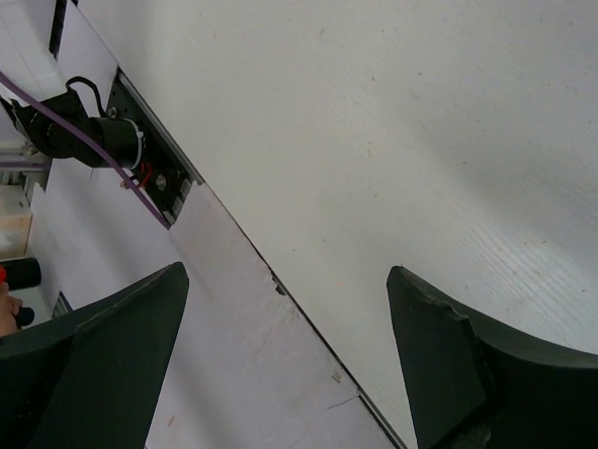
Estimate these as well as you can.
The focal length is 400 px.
How far apart, point to point, are the surface at 74,370 and the surface at 287,69 (centimetres)? Tell me briefly.
Answer: Straight line: 33.0 centimeters.
How far apart, point to point, are the surface at 409,334 and the surface at 172,76 (centimetres)? Tell me briefly.
Answer: Straight line: 45.2 centimeters.
How far apart, point to point, are the surface at 490,13 and the surface at 512,58 (centimetres)? Tell me briefly.
Answer: Straight line: 3.3 centimeters.
